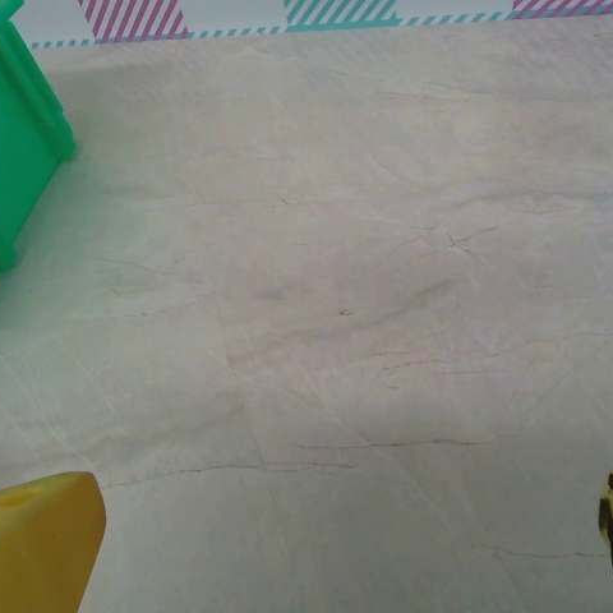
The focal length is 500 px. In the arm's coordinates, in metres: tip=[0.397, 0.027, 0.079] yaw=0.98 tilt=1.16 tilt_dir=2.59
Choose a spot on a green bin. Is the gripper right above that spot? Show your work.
Green bin: at (7, 137)
Going straight down, the gripper lands at: (371, 580)
Gap right in the picture ≈ -0.172 m
Gap up in the picture ≈ 0.192 m
Picture right, in the arm's axes = (cos(yaw), sin(yaw)) = (cos(0.98), sin(0.98)) = (0.557, 0.830)
Picture up, in the arm's axes = (-sin(yaw), cos(yaw)) = (-0.830, 0.557)
Move = gap right × picture right + gap up × picture up = -0.172 × (0.557, 0.830) + 0.192 × (-0.830, 0.557) = (-0.255, -0.036) m
Goal = tip + move = (0.397, 0.027) + (-0.255, -0.036) = (0.142, -0.009) m
Distance to move = √((-0.255)² + (-0.036)²) = 0.258 m
Lined up (within 0.02 m)? 0.258 ≥ 0.02, so no
